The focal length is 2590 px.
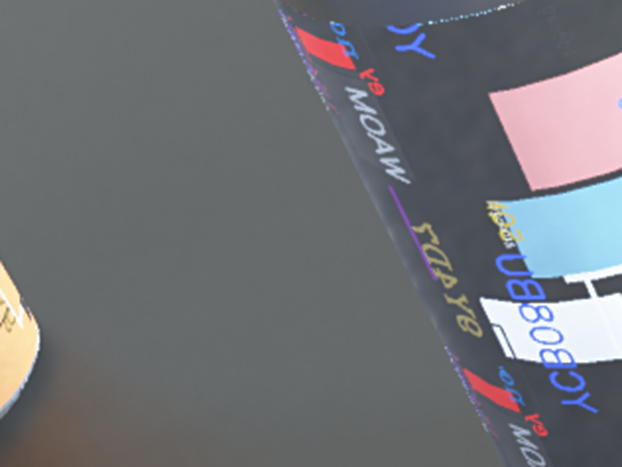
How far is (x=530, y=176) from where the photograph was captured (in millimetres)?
378

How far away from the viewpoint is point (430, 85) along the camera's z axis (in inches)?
14.71

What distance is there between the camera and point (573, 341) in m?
0.398

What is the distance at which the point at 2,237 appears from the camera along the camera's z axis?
68.6 centimetres

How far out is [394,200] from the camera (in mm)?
401

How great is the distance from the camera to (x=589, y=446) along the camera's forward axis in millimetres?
413
